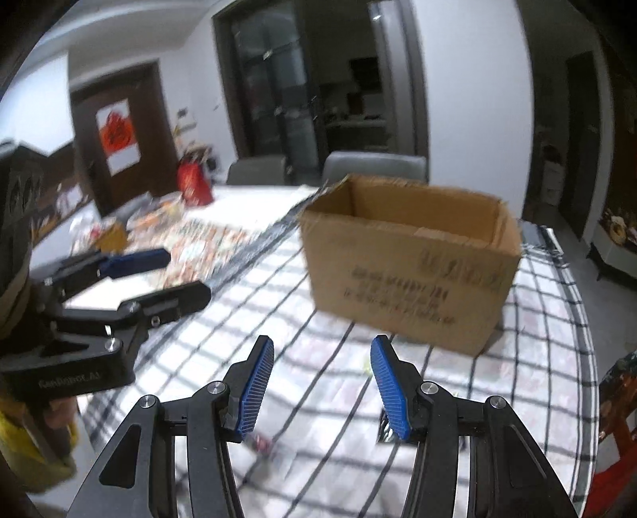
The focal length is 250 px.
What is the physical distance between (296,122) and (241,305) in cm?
165.7

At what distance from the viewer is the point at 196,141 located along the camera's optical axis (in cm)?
193.0

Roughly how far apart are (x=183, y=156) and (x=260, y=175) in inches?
62.50

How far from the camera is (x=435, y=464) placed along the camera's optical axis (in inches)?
1.70

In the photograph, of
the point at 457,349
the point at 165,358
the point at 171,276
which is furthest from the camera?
the point at 171,276

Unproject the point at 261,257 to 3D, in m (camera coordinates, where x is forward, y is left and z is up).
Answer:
(0.490, 0.123, 0.034)

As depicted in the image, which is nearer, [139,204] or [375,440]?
[375,440]

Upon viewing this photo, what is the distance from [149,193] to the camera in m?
1.836

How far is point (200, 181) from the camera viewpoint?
817 millimetres

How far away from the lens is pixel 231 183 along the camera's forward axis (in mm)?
1030

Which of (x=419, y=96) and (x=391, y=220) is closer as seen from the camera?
(x=391, y=220)

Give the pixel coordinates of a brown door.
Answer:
[119, 132]

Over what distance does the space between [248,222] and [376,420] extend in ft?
1.926

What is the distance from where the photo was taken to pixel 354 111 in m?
3.192

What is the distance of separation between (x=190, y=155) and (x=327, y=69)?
99.68 inches

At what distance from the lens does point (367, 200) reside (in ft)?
1.168

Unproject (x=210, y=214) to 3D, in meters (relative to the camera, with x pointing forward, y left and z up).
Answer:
(0.787, 0.396, 0.213)

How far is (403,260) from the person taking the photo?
0.220 m
